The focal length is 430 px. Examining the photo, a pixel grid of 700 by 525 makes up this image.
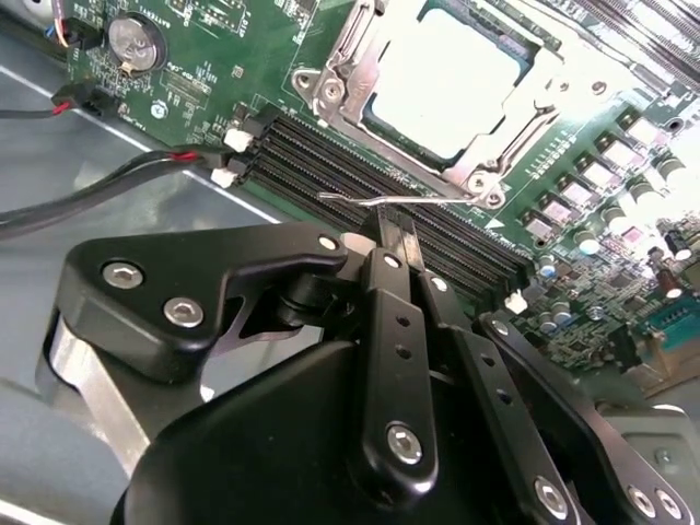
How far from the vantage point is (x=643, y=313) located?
0.21 metres

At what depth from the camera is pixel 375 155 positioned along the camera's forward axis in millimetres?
185

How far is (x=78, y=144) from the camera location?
0.596 feet

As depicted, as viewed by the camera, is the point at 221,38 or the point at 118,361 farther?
the point at 221,38

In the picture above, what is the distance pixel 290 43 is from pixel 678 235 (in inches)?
6.96

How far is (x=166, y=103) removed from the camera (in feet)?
0.62

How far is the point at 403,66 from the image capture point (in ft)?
0.50

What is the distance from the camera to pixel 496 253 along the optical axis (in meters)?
0.20

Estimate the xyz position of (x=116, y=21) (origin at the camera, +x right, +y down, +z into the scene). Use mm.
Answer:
(-90, -92, 165)

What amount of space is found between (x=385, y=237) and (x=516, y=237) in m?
0.09

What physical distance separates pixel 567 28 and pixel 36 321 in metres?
0.19

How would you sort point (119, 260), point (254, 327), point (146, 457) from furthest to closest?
point (254, 327)
point (119, 260)
point (146, 457)

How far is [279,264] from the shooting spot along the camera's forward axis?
9.9cm

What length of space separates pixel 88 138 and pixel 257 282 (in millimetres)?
142

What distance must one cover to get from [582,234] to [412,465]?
0.16 metres

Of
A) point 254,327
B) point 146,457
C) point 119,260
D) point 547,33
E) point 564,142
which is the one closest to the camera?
point 146,457

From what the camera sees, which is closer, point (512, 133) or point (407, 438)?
point (407, 438)

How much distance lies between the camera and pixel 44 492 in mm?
106

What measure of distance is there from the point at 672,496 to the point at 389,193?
14.0 cm

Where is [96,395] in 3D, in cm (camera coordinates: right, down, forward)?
(-4.1, 2.2, 6.9)

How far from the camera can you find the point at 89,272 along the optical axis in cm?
7.0

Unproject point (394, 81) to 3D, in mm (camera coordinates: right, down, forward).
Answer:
(17, -65, 157)

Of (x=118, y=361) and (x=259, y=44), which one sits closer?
(x=118, y=361)
